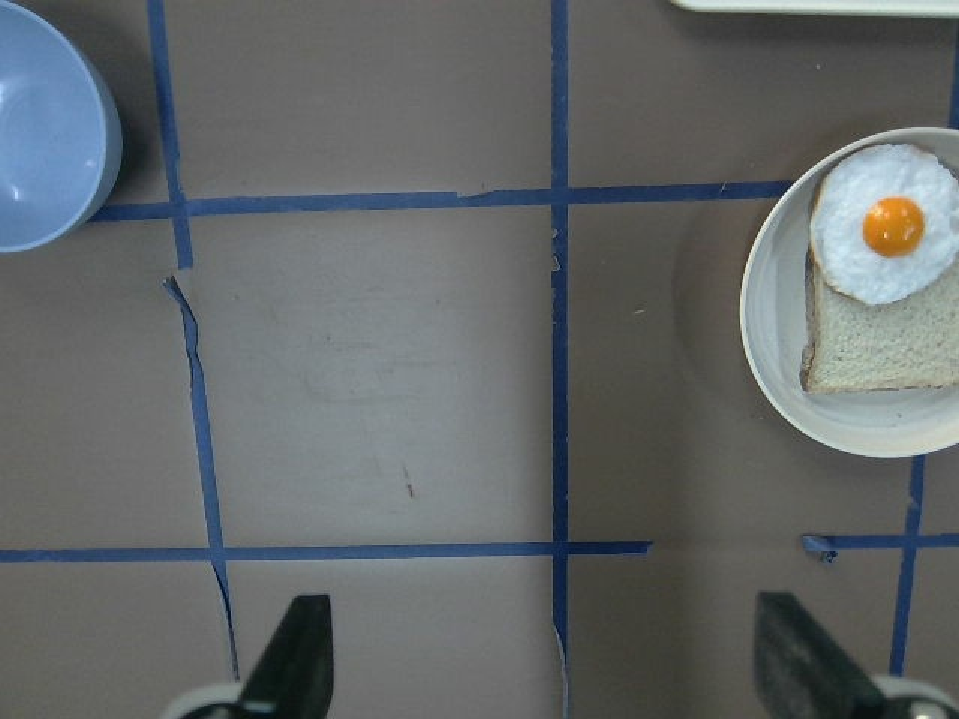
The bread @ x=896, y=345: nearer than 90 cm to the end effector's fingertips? yes
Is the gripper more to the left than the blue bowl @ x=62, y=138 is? no
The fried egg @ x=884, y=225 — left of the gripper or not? no
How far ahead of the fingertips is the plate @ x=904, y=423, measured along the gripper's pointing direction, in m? roughly 0.293 m
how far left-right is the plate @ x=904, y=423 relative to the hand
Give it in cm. 26.4 cm right
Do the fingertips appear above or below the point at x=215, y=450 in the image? below
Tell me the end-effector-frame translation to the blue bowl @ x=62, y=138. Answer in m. 0.277 m left; 0.168 m up; 0.292 m forward
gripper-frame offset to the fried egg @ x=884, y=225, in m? 0.221 m right; 0.111 m up; 0.255 m forward
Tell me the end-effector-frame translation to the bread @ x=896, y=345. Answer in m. 0.247 m right; 0.039 m up; 0.278 m forward
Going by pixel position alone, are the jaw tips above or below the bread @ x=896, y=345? below
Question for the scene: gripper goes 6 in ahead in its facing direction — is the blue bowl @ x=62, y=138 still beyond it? yes
